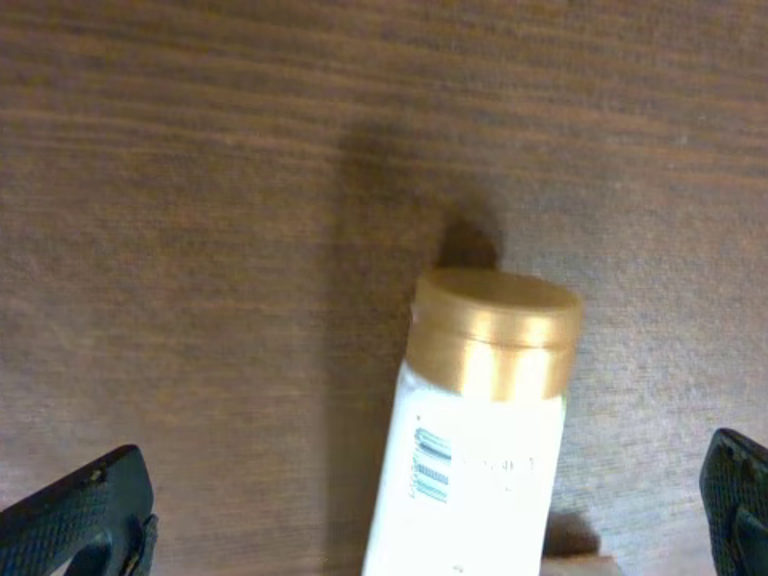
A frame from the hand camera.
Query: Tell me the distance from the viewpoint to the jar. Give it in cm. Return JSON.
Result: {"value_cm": 13.7}
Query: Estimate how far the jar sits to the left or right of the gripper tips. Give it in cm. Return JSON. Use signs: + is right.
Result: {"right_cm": 1.8}
